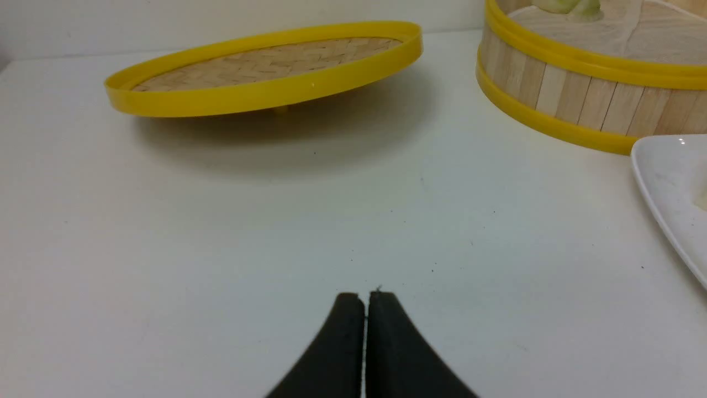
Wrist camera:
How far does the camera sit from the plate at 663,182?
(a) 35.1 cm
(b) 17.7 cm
a
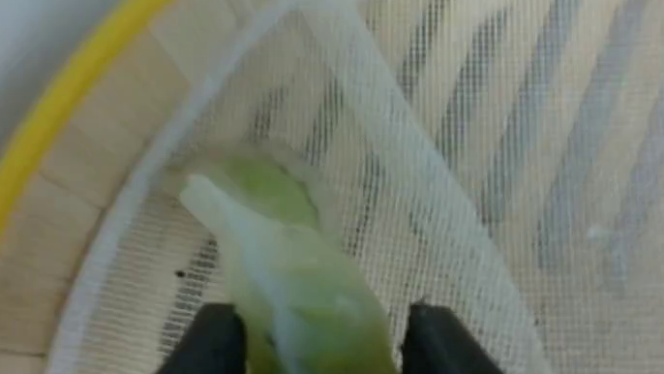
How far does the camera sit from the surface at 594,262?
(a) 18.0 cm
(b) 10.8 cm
a
